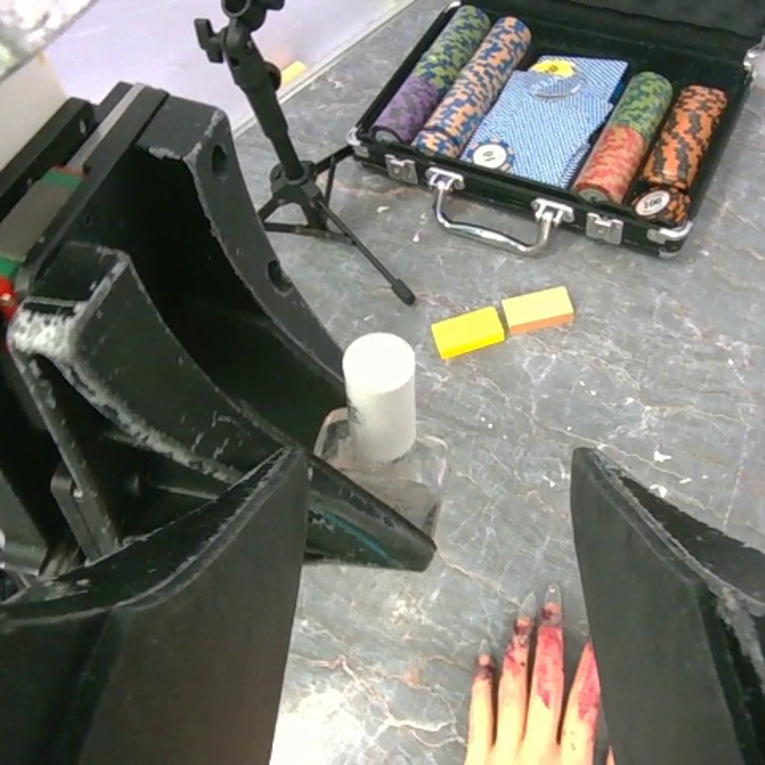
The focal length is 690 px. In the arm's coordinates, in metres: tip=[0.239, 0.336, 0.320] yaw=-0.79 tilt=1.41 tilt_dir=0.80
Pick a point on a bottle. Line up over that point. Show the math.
Bottle: at (381, 399)
Spot straight below the gripper: (505, 661)
Gap right in the image ≈ -0.011 m
Gap up in the image ≈ 0.011 m
Image right, in the arm's axes = (cos(yaw), sin(yaw)) = (cos(-0.79), sin(-0.79)) = (0.704, -0.710)
Image up, in the arm's axes = (-sin(yaw), cos(yaw)) = (0.710, 0.704)
Move = gap right · image right + gap up · image up = -0.011 · (0.704, -0.710) + 0.011 · (0.710, 0.704) = (0.000, 0.016) m
New position = tip + move = (0.239, 0.336) + (0.000, 0.016) = (0.239, 0.352) m
Distance to move = √(0.000² + 0.016²) = 0.016 m
Lined up before the move (within 0.02 m)? 0.016 < 0.02, so yes
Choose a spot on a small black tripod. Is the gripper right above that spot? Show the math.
Small black tripod: at (287, 144)
Spot straight below the gripper: (505, 661)
Gap right in the image ≈ -0.138 m
Gap up in the image ≈ 0.339 m
Image right, in the arm's axes = (cos(yaw), sin(yaw)) = (cos(-0.79), sin(-0.79)) = (0.704, -0.710)
Image up, in the arm's axes = (-sin(yaw), cos(yaw)) = (0.710, 0.704)
Move = gap right · image right + gap up · image up = -0.138 · (0.704, -0.710) + 0.339 · (0.710, 0.704) = (0.144, 0.337) m
New position = tip + move = (0.239, 0.336) + (0.144, 0.337) = (0.383, 0.673) m
Distance to move = √(0.144² + 0.337²) = 0.366 m
Lined up (within 0.02 m)? 0.366 ≥ 0.02, so no
